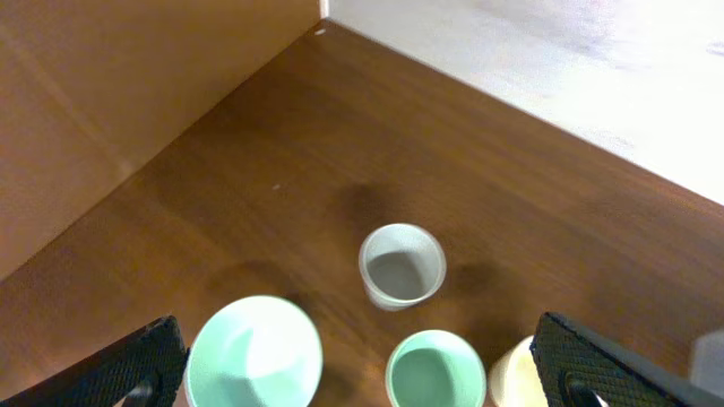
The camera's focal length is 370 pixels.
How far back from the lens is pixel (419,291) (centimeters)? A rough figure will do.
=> 41
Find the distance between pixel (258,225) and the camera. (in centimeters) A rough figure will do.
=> 45
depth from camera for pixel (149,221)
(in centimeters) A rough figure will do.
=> 45
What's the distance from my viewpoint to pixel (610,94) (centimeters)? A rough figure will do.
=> 47
